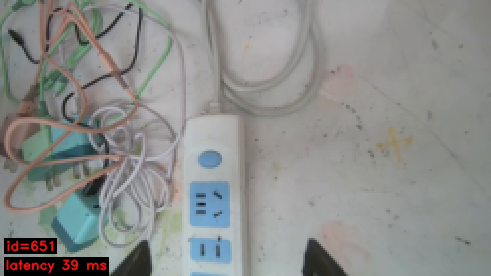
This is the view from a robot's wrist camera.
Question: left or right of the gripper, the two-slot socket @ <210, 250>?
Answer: Left.

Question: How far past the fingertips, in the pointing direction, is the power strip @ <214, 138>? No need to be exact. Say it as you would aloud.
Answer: Ninety-six millimetres.

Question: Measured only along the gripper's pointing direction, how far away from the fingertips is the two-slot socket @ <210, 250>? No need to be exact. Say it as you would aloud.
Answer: Fifty millimetres.

